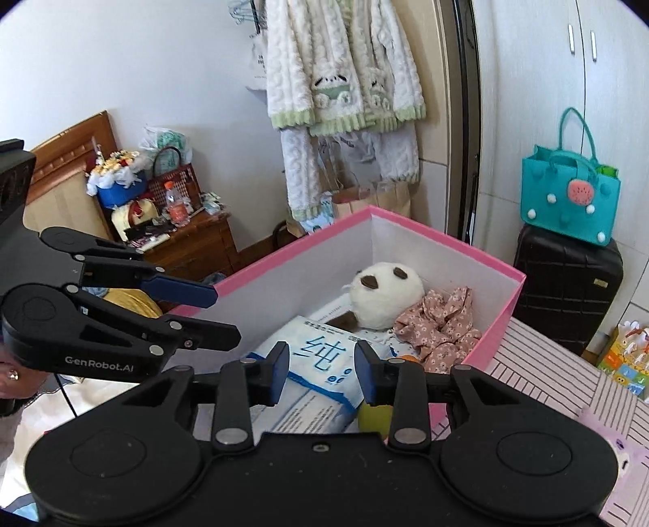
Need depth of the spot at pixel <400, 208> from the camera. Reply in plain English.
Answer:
The spot at pixel <400, 208> has a depth from the camera of 116.3 centimetres.
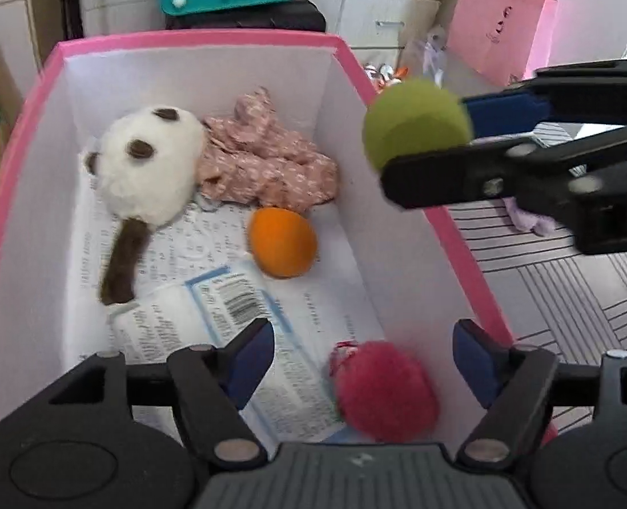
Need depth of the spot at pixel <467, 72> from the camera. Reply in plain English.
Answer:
The spot at pixel <467, 72> has a depth from the camera of 108.8 centimetres.
